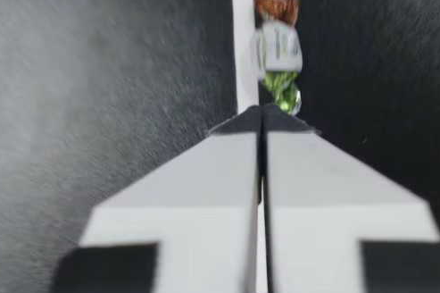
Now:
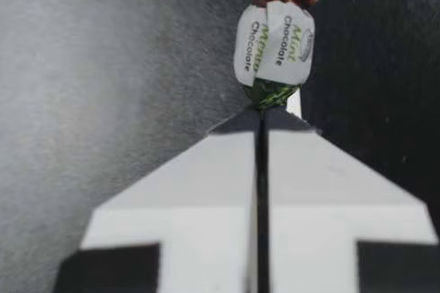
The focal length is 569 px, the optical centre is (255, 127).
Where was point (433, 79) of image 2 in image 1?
[419, 93]
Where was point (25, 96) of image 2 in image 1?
out of view
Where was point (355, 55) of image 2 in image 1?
[328, 65]
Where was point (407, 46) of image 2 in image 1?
[389, 56]
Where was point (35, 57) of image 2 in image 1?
out of view
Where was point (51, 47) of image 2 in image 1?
out of view
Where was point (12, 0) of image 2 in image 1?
out of view
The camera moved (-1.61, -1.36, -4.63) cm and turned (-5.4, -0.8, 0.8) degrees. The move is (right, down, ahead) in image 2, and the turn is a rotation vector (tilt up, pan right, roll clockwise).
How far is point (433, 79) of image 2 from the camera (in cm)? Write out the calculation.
Match in image 1: (419, 93)
Lens distortion: small
With the camera's turn undone = (419, 93) rotated by (5.4, 0.8, -0.8) degrees = (429, 36)
Shift in y = 36 - 79 = -43 px
Pixels from centre = 36 - 127 = -91 px
Depth = (focal length * move down - pixels from centre * move ahead) / shift = (569 * (-1.36) - (-91) * (-4.63)) / (-43) = (-773.84 - 421.33) / (-43) = -1195.17 / (-43) = 27.8 cm
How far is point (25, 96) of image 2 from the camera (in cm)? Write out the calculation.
Match in image 1: out of view, so can't triangulate
Depth ~ 29.8 cm
